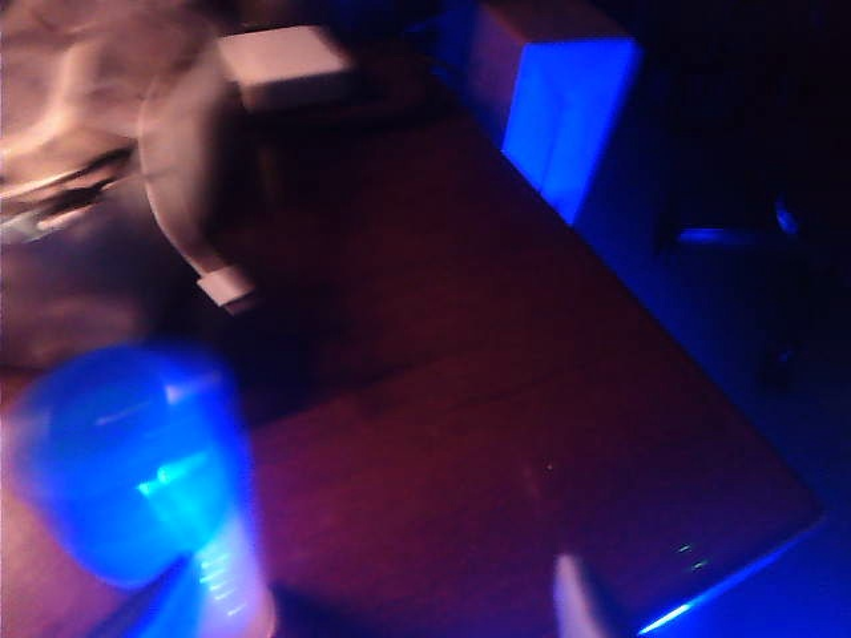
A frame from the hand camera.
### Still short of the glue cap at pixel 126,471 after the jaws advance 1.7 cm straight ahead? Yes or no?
yes

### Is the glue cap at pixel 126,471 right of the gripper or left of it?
left

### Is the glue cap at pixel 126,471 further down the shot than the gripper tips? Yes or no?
no

